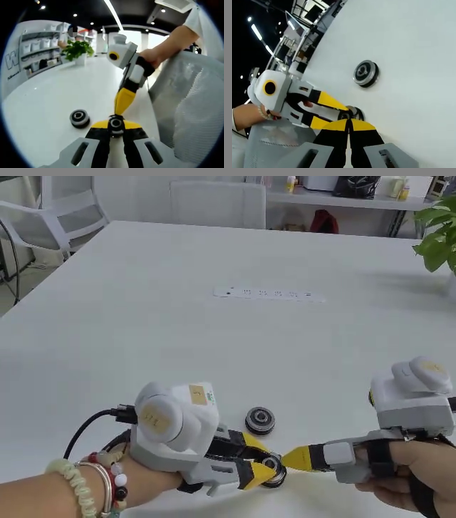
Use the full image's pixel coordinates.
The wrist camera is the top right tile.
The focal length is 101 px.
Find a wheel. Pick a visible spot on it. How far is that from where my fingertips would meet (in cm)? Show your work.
Where the fingertips would meet: at (351, 116), depth ≈ 12.5 cm
Wheel: at (366, 73), depth ≈ 14.6 cm
Ahead = object depth - fingertip depth = 14.6 - 12.5 = 2.1 cm
Right of the fingertips ≈ 2.2 cm
Down from the fingertips ≈ -5.7 cm
Total distance = sqrt(ahead^2 + right^2 + down^2) = sqrt(2.1^2 + 2.2^2 + (-5.7)^2) = 6.5 cm
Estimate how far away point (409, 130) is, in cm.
7.9
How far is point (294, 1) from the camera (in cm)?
324.2
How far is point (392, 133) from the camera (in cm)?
9.1
